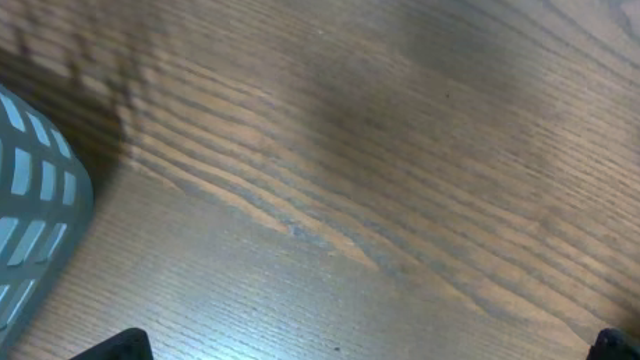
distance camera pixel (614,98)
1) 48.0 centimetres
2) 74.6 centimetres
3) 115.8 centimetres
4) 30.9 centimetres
4)
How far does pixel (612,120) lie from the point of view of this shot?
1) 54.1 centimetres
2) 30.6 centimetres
2)
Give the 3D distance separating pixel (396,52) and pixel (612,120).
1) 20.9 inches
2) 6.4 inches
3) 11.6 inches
2)
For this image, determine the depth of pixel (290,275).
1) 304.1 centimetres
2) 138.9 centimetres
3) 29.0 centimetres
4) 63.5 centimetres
3)
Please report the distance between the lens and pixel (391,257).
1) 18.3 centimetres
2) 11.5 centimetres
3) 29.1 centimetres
3)
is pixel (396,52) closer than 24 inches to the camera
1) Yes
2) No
1)
